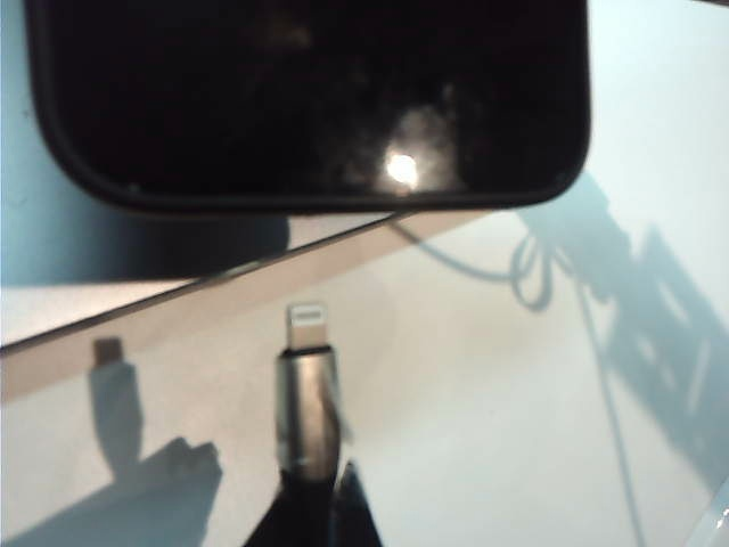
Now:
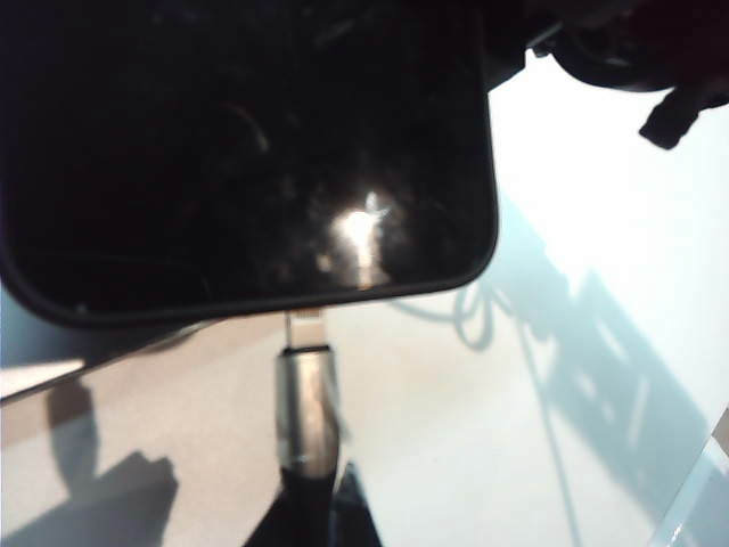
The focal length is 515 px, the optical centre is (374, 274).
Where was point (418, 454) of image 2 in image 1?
[473, 411]
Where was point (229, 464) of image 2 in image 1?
hidden
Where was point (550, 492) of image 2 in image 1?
[606, 456]
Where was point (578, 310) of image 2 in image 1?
[640, 271]
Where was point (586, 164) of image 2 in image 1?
[653, 116]
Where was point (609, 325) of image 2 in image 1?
[673, 288]
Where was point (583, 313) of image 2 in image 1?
[646, 275]
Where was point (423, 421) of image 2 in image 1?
[478, 379]
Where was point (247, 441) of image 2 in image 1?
hidden
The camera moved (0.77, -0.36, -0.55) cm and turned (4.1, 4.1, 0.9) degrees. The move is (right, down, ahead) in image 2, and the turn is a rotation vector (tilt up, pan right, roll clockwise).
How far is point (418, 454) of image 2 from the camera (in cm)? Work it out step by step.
In image 1: (473, 411)
Lens distortion: small
With the camera's turn undone = (473, 411) rotated by (-4.1, -4.1, -0.9) degrees = (439, 448)
Shift in x = 439 - 418 = 21 px
Pixels from centre = 439 - 374 = 65 px
Depth = (focal length × move right - pixels from centre × move ahead) / shift = (515 × 0.77 - 65 × (-0.55)) / 21 = (396.55 - (-35.75)) / 21 = 432.3 / 21 = 20.6 cm
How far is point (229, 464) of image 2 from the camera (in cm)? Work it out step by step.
In image 1: hidden, so can't triangulate
Estimated depth ≈ 16.3 cm
